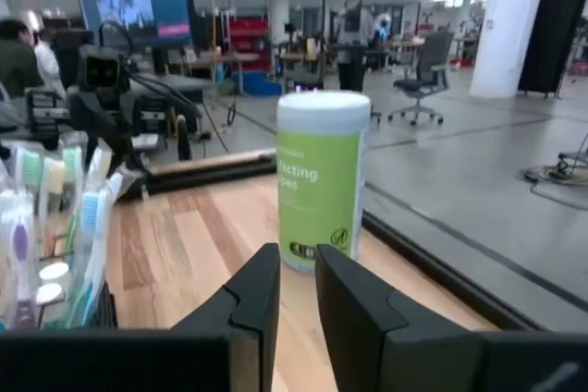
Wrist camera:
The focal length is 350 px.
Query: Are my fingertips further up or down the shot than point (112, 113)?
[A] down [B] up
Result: [A]
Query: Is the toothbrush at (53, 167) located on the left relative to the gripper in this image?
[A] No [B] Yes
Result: [B]
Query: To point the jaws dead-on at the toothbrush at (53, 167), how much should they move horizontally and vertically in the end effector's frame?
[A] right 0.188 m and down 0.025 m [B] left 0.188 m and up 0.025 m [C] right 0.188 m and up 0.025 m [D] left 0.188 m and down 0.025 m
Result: [D]
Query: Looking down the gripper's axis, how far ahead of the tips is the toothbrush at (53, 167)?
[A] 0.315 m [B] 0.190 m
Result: [B]
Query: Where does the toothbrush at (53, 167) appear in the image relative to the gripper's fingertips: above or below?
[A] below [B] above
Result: [B]
